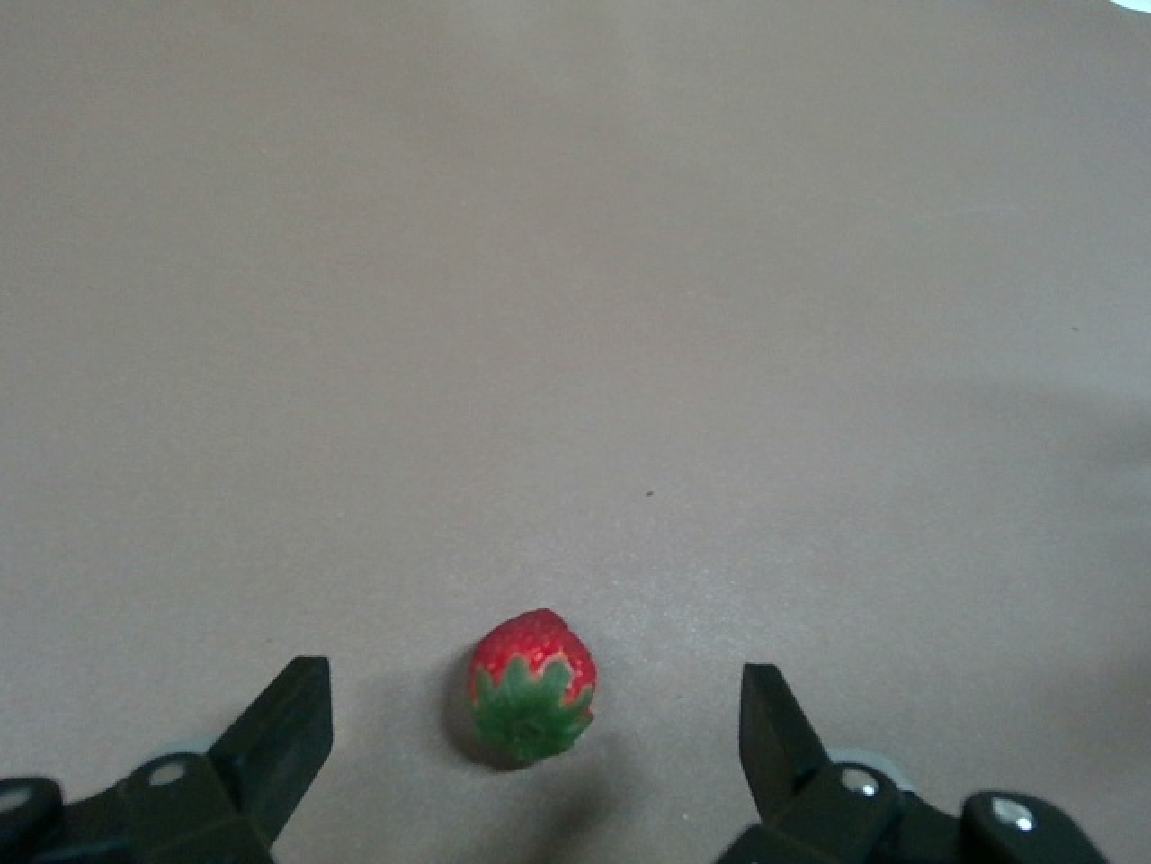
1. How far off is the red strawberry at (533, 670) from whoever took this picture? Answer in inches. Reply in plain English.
From where the picture was taken, the red strawberry at (533, 670) is about 6.0in away.
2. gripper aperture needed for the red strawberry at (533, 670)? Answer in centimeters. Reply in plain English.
The span of the red strawberry at (533, 670) from edge to edge is 2.9cm.
